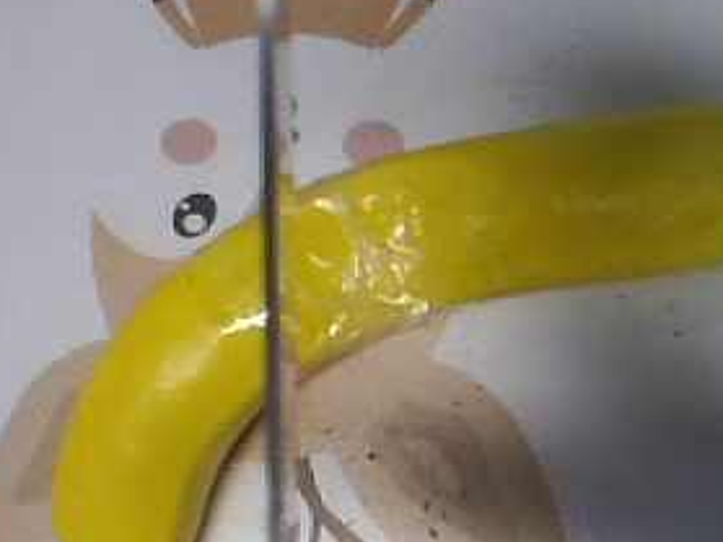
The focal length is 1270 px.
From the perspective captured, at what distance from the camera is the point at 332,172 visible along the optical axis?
27.9cm

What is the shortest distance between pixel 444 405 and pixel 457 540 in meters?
0.03

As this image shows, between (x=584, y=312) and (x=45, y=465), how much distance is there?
12.5 cm

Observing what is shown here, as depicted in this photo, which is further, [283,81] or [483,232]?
[283,81]

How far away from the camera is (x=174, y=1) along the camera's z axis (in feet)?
0.95

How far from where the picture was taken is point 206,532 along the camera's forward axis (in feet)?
0.91

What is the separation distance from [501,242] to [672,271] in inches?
1.24

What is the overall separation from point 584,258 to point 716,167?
27mm

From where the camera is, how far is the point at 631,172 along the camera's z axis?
234 millimetres

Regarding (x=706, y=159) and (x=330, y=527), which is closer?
(x=706, y=159)

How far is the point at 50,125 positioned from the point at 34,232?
0.081 ft

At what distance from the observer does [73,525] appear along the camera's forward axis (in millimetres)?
256

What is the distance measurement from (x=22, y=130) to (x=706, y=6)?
152 mm

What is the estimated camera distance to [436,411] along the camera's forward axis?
0.885 feet

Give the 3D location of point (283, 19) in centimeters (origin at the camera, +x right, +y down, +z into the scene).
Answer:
(-1.7, -5.5, 28.2)

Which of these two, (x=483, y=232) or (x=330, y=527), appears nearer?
(x=483, y=232)

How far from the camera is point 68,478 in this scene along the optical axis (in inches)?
10.08

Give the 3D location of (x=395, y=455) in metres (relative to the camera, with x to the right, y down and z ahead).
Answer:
(0.007, 0.039, 0.271)

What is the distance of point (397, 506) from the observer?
0.884 feet

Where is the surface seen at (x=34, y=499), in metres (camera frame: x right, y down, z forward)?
(-0.075, 0.053, 0.287)

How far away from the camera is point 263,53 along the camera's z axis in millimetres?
281
